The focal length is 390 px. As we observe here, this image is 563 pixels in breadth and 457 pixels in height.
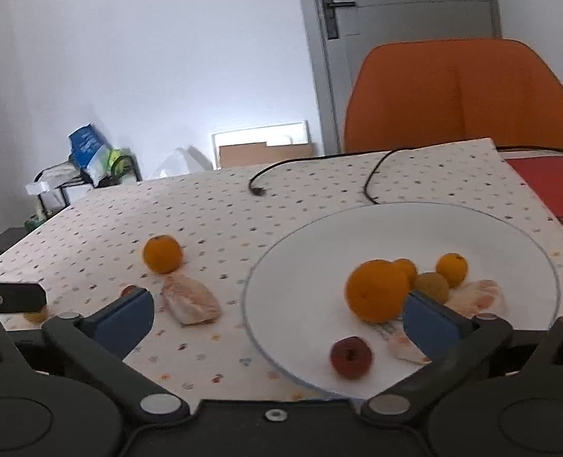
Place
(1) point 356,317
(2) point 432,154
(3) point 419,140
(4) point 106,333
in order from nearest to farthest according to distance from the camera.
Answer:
(4) point 106,333 → (1) point 356,317 → (2) point 432,154 → (3) point 419,140

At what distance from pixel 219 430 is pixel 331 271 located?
0.252 metres

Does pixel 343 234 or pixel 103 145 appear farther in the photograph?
pixel 103 145

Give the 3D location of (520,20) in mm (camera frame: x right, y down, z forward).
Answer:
(946, -792, 1148)

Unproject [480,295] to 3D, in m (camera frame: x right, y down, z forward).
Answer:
(0.126, 0.044, 0.223)

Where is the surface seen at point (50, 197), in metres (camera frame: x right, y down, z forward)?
(-1.352, -0.157, 1.997)

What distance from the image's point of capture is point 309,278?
0.292 meters

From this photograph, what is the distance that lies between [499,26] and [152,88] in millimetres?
1691

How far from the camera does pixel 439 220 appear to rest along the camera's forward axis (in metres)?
0.306

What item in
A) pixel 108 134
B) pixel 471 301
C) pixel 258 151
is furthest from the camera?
pixel 108 134

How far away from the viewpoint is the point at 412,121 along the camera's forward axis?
690 millimetres

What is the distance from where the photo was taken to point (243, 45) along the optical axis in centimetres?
162.8

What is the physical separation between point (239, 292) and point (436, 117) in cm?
57.0

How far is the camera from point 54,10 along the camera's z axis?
163.6 cm

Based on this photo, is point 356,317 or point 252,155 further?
point 252,155

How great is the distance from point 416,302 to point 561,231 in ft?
0.911

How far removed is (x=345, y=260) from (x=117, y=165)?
1802 mm

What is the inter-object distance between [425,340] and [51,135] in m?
2.449

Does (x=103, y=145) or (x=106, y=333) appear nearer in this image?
(x=106, y=333)

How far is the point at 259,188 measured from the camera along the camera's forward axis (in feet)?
1.650

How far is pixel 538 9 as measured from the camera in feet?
3.247

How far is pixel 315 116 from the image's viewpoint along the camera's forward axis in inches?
68.31

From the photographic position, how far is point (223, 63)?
168.4cm
